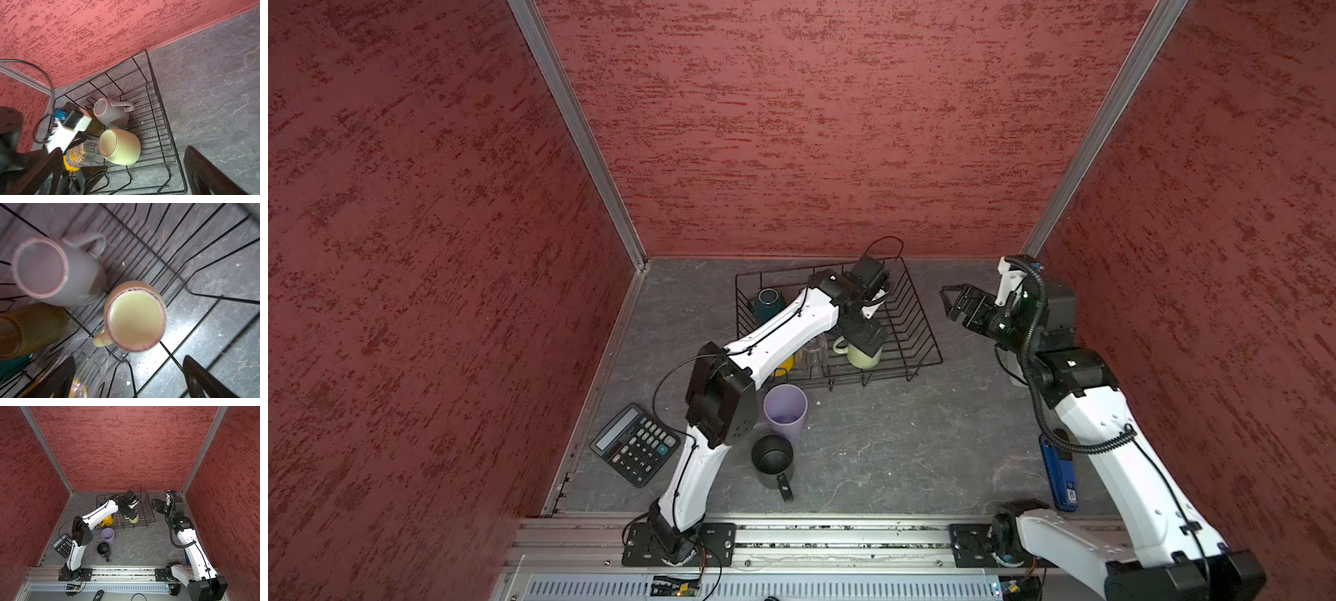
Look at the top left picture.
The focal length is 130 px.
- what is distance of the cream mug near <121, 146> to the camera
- 12 inches
